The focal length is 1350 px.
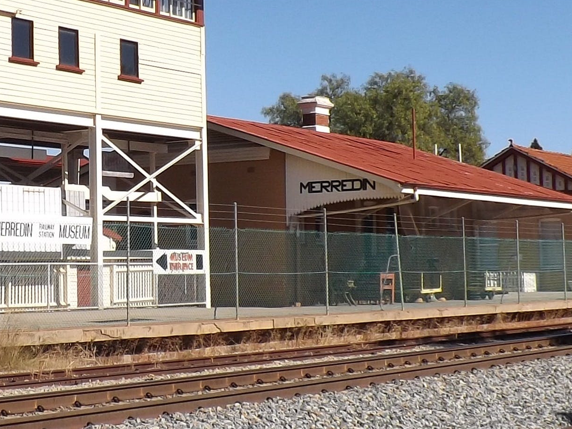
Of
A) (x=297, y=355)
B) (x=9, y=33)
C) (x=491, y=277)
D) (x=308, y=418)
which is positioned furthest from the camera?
(x=491, y=277)

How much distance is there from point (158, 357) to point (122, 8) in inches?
436

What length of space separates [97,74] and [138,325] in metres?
8.54

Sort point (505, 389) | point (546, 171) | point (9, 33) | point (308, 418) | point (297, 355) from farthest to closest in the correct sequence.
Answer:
point (546, 171) → point (9, 33) → point (297, 355) → point (505, 389) → point (308, 418)

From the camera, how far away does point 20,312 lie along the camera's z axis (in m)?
24.3

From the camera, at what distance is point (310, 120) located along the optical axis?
154 ft

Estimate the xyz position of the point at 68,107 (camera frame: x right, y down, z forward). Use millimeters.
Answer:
(-4488, -2216, 27857)

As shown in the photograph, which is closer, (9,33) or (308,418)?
(308,418)

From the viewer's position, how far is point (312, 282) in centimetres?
3061

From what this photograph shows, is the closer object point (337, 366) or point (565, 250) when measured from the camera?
point (337, 366)

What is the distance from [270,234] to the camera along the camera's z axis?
30.1 m

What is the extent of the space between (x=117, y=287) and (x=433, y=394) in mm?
14015

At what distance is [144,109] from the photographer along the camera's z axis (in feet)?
98.3

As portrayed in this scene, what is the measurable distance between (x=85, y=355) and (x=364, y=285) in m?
12.2

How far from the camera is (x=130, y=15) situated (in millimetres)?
29778

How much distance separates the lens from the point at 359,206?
3665 centimetres

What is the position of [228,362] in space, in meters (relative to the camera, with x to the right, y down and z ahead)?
(-0.88, 2.20, 20.55)

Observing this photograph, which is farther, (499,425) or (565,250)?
(565,250)

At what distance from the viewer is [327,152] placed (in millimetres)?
35625

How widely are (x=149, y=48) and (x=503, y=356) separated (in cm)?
1297

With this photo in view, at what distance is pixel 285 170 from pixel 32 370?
1826cm

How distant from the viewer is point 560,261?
42.1 m

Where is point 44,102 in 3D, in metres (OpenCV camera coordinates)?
(-4.90, -2.27, 27.30)
